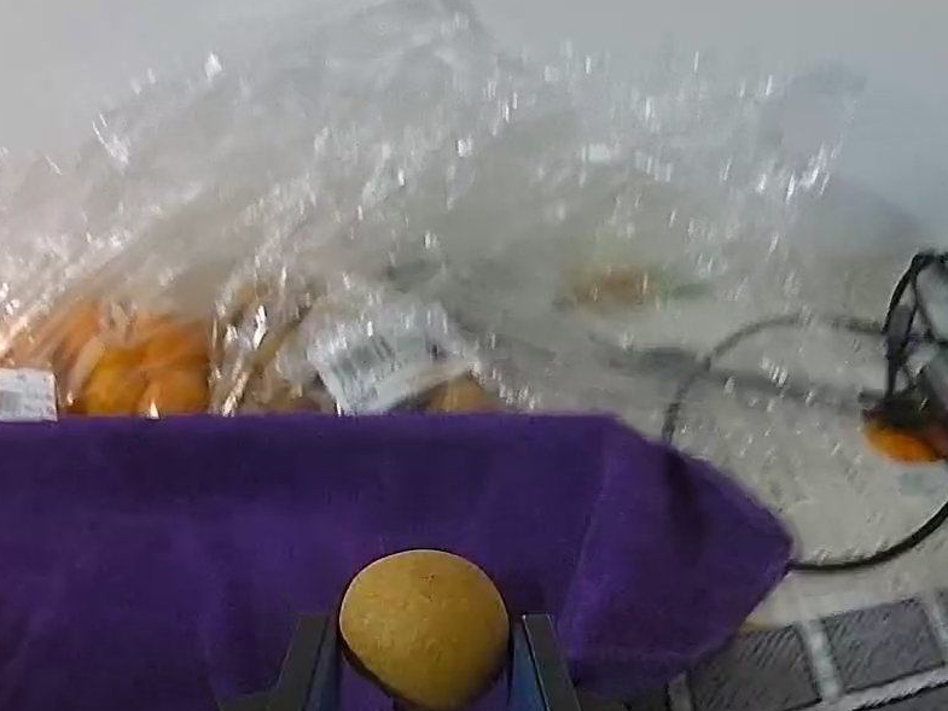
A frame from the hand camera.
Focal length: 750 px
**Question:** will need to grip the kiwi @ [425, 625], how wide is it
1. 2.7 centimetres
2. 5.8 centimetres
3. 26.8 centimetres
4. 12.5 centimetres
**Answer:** 1

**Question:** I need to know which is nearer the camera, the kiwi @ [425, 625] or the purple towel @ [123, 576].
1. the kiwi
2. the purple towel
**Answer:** 1

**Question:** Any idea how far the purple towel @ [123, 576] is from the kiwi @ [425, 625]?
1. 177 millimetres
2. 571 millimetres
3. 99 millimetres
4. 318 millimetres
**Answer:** 1

